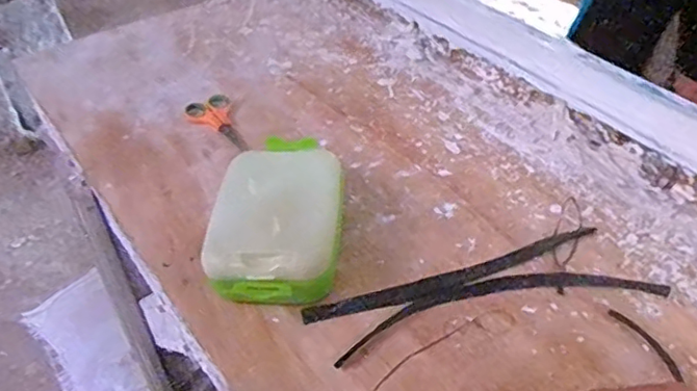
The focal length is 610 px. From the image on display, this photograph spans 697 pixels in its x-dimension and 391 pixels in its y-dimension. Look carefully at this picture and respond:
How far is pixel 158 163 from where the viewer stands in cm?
69.8

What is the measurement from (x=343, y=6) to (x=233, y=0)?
0.18m

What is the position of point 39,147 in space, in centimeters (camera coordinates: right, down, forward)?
(-102.2, -16.0, 201.1)

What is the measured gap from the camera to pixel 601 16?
1.24 meters

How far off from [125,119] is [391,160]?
0.34m

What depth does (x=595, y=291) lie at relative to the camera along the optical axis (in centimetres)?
55.9

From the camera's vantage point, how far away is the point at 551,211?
2.083ft

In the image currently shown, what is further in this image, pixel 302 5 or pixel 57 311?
pixel 57 311

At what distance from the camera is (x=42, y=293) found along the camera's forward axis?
1.57 meters

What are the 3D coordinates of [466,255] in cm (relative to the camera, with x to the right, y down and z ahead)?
(11.5, 5.8, 59.4)

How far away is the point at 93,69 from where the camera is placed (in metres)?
0.85

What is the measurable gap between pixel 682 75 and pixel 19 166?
6.268ft

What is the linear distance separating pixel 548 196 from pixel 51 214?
1.55m

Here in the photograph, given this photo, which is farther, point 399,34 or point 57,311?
point 57,311

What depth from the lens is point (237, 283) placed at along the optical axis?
0.52 metres

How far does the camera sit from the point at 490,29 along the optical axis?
822mm

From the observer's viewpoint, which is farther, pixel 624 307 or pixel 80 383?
pixel 80 383

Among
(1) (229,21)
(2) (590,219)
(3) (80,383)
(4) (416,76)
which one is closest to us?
(2) (590,219)

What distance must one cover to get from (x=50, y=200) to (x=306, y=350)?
60.37 inches

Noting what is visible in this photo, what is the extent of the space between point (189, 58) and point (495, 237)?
0.51 m

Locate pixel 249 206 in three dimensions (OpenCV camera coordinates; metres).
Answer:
(-0.091, 0.010, 0.557)

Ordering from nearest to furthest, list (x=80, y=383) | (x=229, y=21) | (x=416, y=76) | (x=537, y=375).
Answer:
(x=537, y=375) < (x=416, y=76) < (x=229, y=21) < (x=80, y=383)

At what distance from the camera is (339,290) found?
1.833ft
